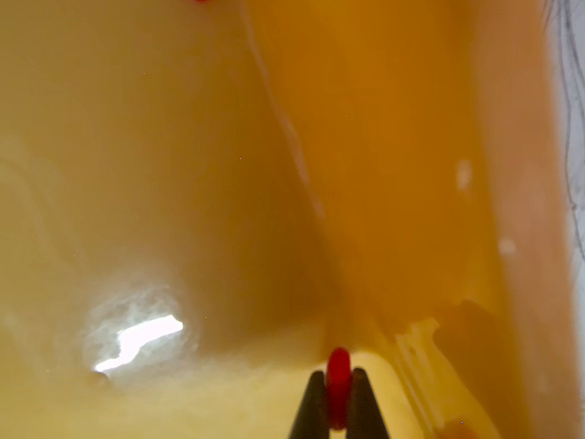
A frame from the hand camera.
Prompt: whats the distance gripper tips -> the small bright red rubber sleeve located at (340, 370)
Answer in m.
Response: 0.005

